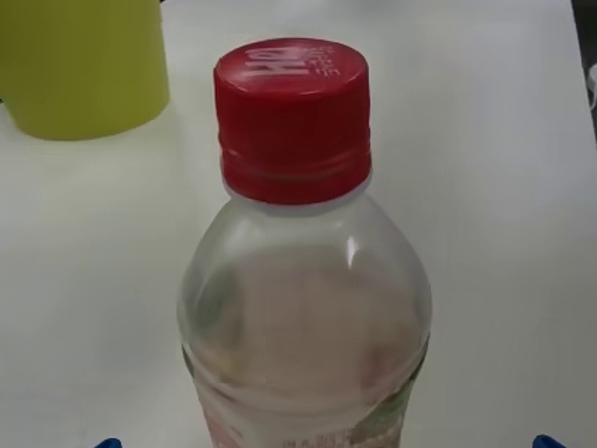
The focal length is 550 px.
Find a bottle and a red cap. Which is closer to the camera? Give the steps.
Bottle: at (304, 336), depth ≈ 12.0 cm
Red cap: at (280, 121), depth ≈ 9.7 cm
Comparison: 9.7 < 12.0
Answer: red cap
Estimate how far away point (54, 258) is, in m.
0.40
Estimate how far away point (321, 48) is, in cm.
10.9
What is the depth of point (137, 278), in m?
0.38
